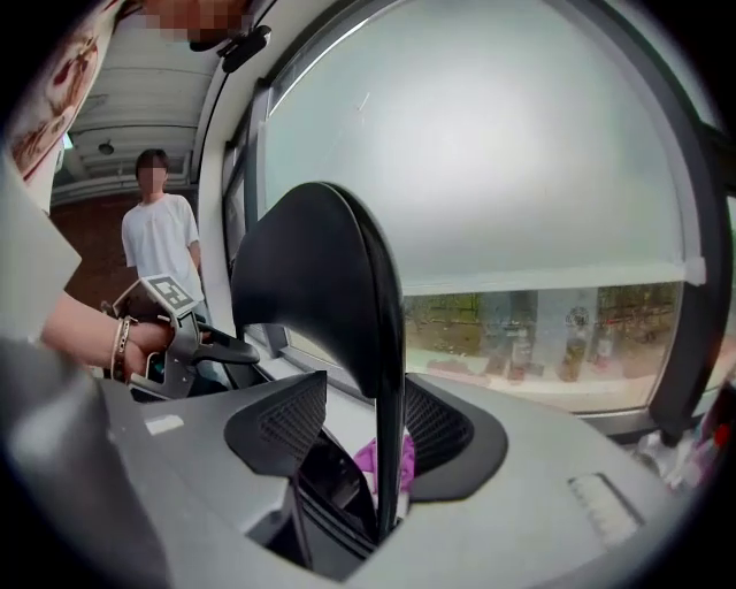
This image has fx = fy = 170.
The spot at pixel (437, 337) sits 50.9 centimeters from the camera.
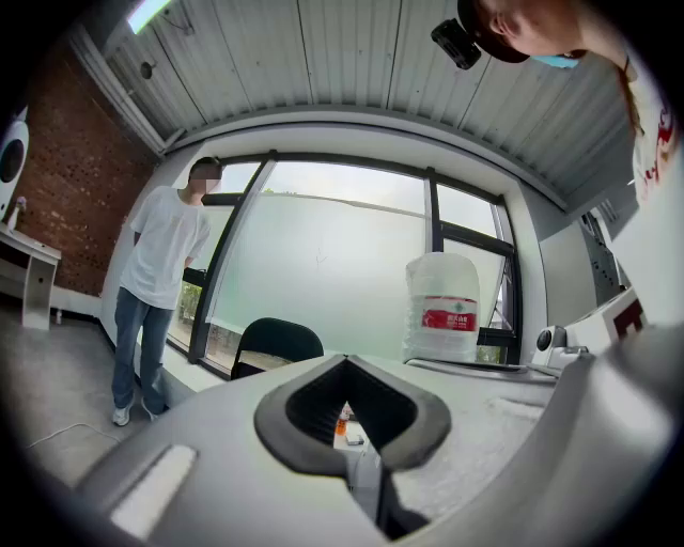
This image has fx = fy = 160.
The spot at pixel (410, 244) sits 114.1 centimeters from the camera.
